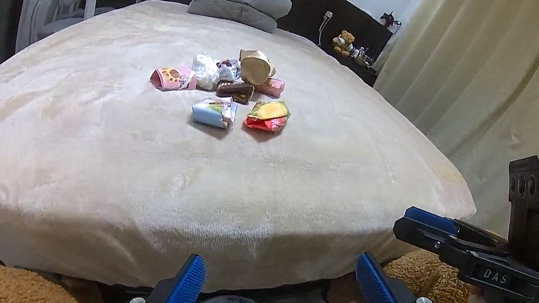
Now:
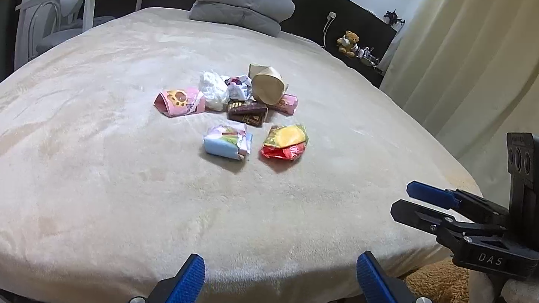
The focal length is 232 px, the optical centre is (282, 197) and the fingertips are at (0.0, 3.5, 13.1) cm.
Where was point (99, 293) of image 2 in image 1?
[82, 242]
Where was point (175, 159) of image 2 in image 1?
[165, 124]
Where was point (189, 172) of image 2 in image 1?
[176, 135]
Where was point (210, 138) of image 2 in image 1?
[198, 106]
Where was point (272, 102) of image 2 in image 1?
[258, 83]
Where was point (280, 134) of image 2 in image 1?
[263, 108]
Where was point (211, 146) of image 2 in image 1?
[199, 113]
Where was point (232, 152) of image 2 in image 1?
[216, 119]
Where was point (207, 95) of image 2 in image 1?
[199, 74]
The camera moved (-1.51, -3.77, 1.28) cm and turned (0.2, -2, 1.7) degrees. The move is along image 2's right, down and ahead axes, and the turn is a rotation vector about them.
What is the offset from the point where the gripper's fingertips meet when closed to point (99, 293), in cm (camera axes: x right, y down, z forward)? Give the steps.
Match in image 1: (82, 242)
Lens distortion: too large to triangulate
Depth ≈ 14.8 cm
Right of the camera ≈ -16.7 cm
Down from the camera ≈ 8.8 cm
From the fingertips = (right, down, depth) - fingertips = (-16.7, 8.8, 14.8) - (0.0, 3.5, 13.1) = (-16.7, 5.3, 1.7) cm
Between the fingers? no
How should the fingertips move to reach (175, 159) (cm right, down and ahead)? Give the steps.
Match in image 1: (165, 124)
Lens distortion: too large to triangulate
Depth ≈ 21.6 cm
Right of the camera ≈ -10.8 cm
Down from the camera ≈ -3.8 cm
From the fingertips = (right, down, depth) - fingertips = (-10.8, -3.8, 21.6) - (0.0, 3.5, 13.1) = (-10.8, -7.3, 8.5) cm
Between the fingers? no
